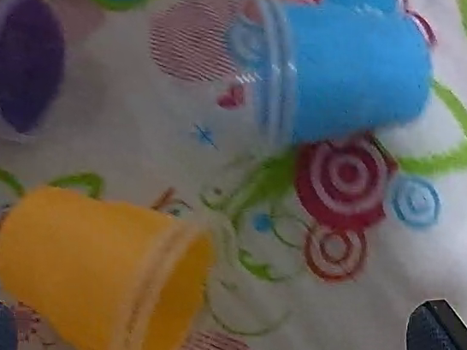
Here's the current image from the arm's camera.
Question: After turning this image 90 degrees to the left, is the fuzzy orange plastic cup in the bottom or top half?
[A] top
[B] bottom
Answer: [B] bottom

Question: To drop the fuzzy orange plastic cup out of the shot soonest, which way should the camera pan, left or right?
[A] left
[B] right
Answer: [B] right

